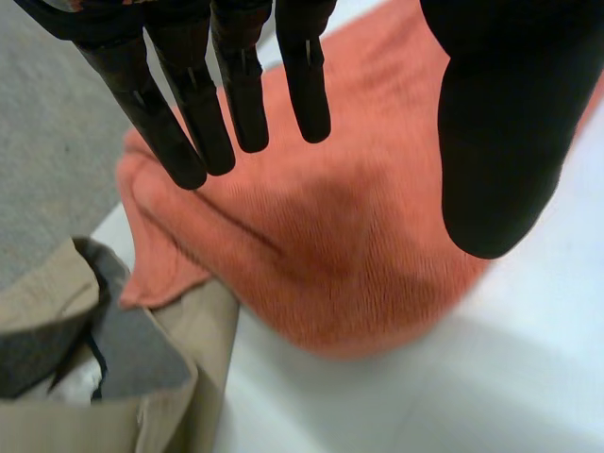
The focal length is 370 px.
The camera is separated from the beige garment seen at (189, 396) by 16.6 cm.
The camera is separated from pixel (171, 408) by 14.9 cm.
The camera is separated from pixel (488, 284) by 16.3 cm.
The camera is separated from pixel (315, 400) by 17.6 cm.
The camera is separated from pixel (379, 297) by 18.2 cm.
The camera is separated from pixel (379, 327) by 17.5 cm.
